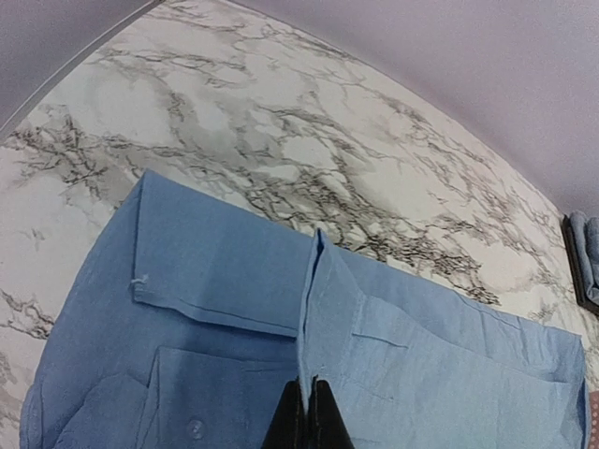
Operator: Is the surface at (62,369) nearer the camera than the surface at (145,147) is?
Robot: yes
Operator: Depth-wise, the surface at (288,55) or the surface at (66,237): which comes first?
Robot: The surface at (66,237) sits closer.
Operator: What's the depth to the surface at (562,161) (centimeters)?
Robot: About 50.5 cm.
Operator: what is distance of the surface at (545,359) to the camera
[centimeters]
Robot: 31.0 cm or so.
